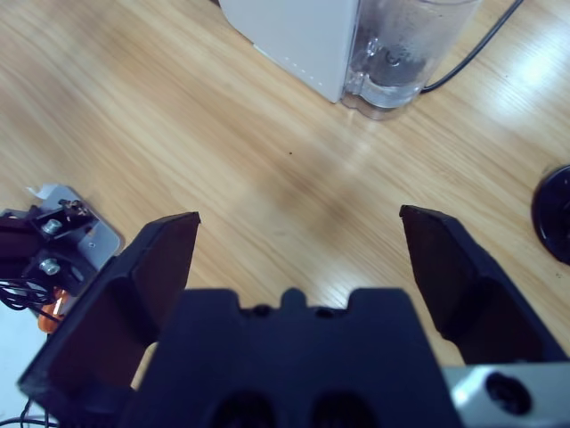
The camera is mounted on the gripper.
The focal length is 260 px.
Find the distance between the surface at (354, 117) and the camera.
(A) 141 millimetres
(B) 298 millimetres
B

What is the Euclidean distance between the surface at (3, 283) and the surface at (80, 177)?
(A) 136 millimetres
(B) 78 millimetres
A

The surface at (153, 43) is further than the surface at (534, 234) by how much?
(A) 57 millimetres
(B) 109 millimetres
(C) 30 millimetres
A

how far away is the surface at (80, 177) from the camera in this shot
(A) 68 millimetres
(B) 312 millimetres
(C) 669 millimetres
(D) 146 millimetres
B

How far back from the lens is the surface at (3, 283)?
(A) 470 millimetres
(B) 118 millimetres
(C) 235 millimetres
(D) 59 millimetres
C

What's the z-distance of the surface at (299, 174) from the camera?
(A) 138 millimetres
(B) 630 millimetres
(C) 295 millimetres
C

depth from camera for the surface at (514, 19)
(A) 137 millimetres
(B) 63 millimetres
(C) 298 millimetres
C

